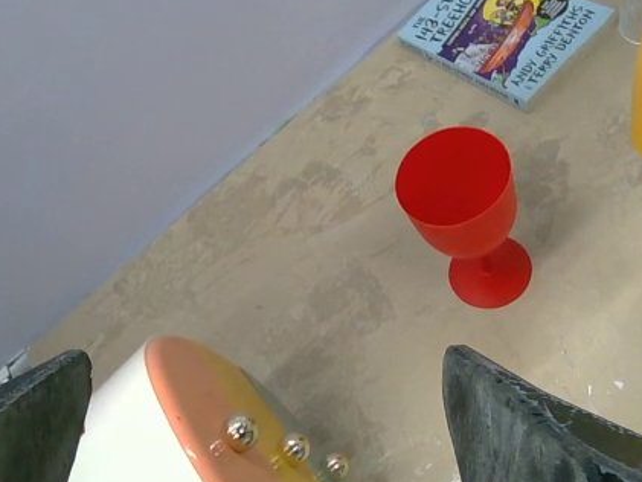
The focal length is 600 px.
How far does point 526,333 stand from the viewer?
1.704ft

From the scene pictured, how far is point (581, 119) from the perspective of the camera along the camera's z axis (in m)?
0.598

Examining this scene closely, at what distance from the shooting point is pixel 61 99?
592mm

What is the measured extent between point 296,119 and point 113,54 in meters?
0.238

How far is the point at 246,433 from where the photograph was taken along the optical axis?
0.339 metres

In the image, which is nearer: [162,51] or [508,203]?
[508,203]

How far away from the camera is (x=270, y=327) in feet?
2.026

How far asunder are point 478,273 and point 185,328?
1.057ft

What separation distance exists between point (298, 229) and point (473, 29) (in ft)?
0.985

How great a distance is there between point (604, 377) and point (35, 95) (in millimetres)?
576

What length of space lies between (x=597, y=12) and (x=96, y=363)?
0.668 metres

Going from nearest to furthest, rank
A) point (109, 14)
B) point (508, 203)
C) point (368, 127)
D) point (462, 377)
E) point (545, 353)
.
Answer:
point (462, 377) < point (508, 203) < point (545, 353) < point (109, 14) < point (368, 127)

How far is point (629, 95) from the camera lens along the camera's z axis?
59.2 cm

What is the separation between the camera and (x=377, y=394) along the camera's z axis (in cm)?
54.2

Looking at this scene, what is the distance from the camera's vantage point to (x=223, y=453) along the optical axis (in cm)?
31.8

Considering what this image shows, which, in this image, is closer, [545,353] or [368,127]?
[545,353]

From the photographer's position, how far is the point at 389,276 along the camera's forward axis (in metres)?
0.595

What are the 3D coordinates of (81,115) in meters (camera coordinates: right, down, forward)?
(-0.250, -0.131, 0.612)

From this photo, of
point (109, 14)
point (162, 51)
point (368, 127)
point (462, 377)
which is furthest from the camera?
point (368, 127)

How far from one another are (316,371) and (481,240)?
0.227m

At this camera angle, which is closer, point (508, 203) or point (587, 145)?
point (508, 203)

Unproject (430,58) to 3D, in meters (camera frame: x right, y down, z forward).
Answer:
(0.127, -0.212, 0.704)

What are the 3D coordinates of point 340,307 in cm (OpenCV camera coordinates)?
(1.9, 6.7, 59.8)
